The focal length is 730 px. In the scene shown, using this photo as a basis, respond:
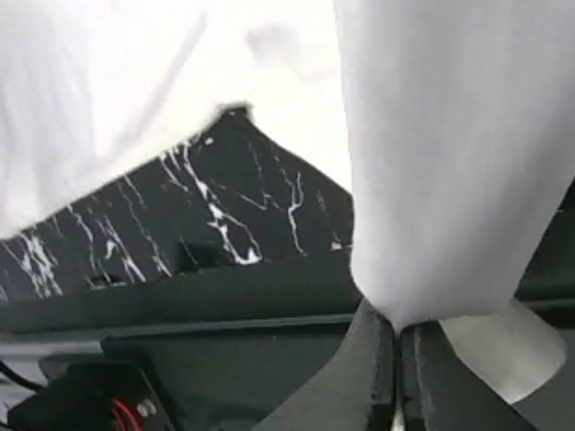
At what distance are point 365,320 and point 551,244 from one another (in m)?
0.13

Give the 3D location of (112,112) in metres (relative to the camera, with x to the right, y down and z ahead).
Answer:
(-0.091, -0.055, 0.408)

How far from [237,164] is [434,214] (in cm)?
21.3

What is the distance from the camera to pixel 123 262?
48.4cm

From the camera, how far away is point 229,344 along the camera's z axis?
43.0 cm

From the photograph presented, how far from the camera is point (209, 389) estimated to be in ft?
1.55

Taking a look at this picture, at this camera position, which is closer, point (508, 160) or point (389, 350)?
point (389, 350)

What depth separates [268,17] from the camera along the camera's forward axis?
0.938 feet

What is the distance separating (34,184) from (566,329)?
391 millimetres

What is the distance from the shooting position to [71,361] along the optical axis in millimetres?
614

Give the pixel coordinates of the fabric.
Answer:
[512,49]

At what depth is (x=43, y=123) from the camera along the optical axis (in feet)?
1.55

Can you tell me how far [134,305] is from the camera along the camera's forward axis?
1.673ft

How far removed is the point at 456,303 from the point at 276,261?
230 mm

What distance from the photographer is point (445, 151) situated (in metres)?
0.15

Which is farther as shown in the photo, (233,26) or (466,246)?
(233,26)

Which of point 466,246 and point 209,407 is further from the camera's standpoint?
point 209,407

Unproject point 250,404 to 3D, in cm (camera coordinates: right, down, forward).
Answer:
(-2.1, 11.2, 44.1)
